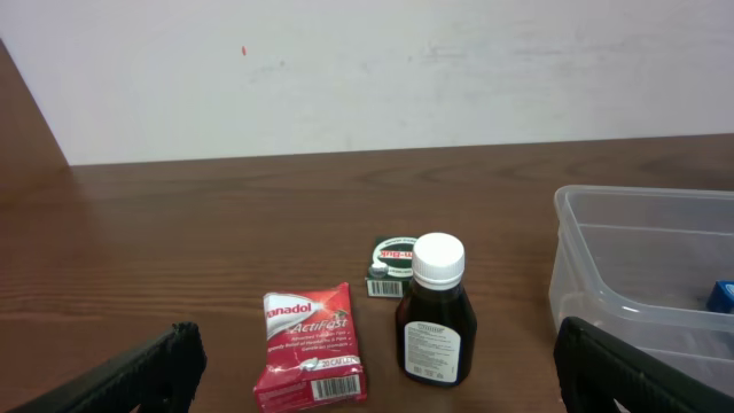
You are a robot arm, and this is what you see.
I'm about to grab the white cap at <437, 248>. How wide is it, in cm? 3 cm
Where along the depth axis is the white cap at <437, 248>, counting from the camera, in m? 0.21 m
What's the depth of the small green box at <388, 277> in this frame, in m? 0.32 m
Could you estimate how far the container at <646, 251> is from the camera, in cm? 31 cm
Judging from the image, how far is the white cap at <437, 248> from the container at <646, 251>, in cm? 22 cm
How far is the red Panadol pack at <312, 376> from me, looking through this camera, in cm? 24 cm
